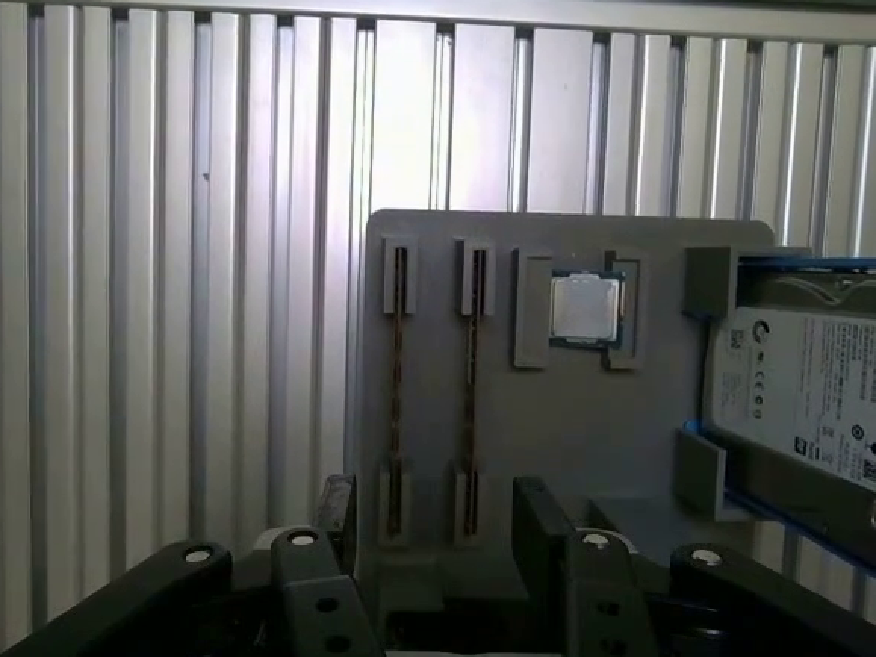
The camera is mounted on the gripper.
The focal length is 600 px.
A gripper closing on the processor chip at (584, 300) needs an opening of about 3.3 centimeters.
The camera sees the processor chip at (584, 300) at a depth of 29.0 centimeters.
